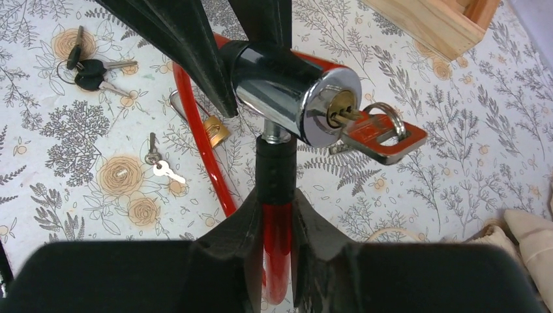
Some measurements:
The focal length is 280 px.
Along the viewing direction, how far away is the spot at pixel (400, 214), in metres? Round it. 0.33 m
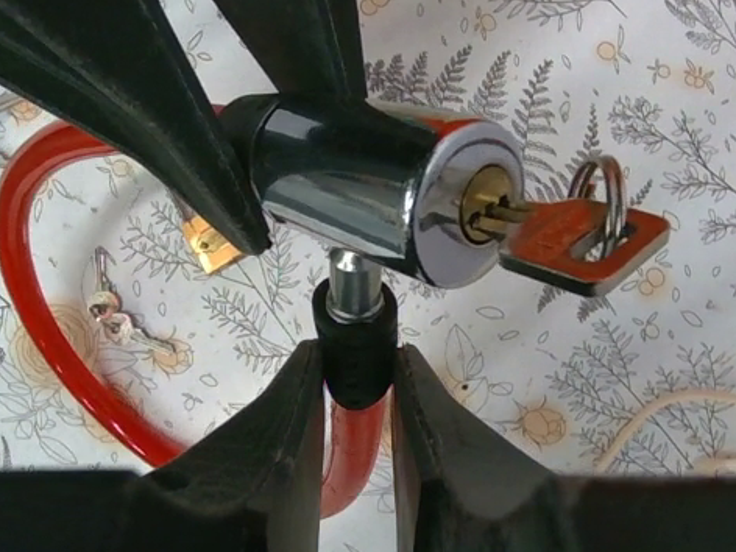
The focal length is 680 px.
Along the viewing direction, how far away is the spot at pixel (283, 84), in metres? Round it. 0.14 m
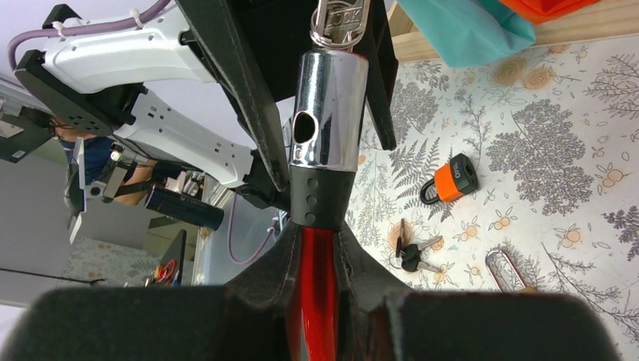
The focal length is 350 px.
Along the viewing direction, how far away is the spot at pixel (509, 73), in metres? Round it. 0.41 m
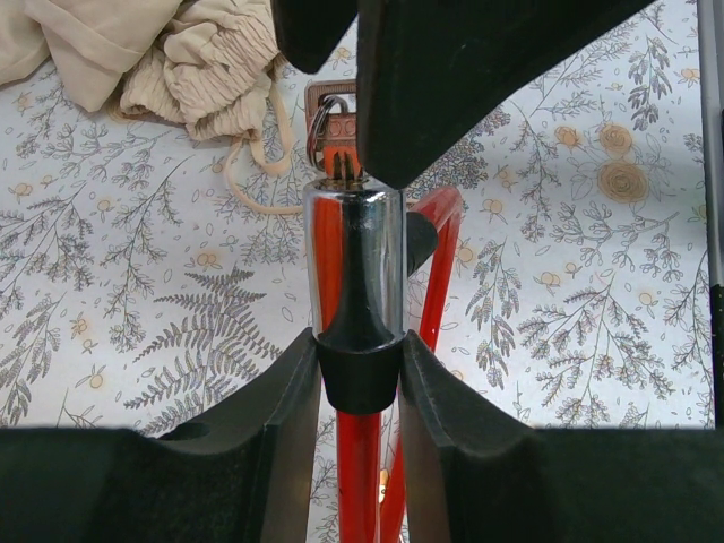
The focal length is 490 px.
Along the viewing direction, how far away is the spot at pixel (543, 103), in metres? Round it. 0.41 m
